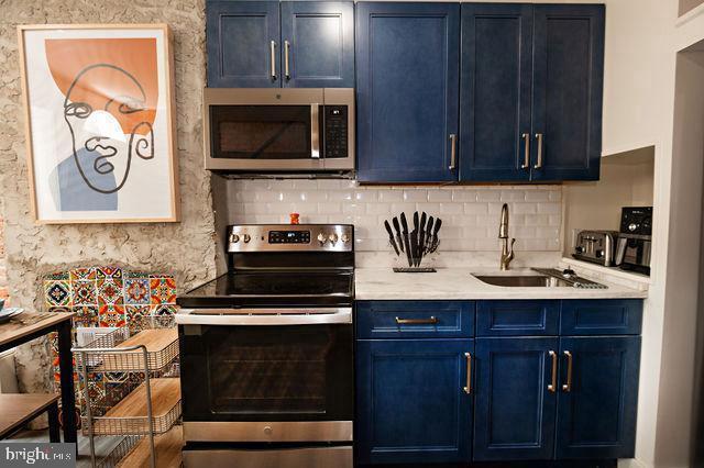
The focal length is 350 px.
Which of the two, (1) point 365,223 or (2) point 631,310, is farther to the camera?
(1) point 365,223

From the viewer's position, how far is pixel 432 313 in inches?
63.3

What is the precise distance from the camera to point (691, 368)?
1531 mm

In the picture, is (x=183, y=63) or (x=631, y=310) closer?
(x=631, y=310)

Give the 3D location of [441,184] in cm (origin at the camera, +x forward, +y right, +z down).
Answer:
(206, 54, -30)

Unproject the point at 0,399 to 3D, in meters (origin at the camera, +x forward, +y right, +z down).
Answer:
(1.66, -1.69, 0.80)

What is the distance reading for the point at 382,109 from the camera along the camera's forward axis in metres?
1.86

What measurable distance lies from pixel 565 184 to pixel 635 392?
3.85 ft

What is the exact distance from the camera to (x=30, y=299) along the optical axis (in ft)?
6.49

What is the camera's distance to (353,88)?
1.82 metres

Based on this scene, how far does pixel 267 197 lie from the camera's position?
2.18 m

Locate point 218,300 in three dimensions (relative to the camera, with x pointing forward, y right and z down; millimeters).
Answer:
(1533, -594, 296)

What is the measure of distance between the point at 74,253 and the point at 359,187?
170 cm

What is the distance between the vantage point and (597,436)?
1.64 metres

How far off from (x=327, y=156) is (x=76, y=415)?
1.99 metres

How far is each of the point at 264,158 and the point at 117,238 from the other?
100 centimetres

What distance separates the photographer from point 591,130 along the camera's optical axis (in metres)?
1.89

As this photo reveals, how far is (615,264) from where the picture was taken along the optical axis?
5.83ft

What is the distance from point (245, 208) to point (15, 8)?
159 cm

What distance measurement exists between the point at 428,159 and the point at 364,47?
0.68 metres
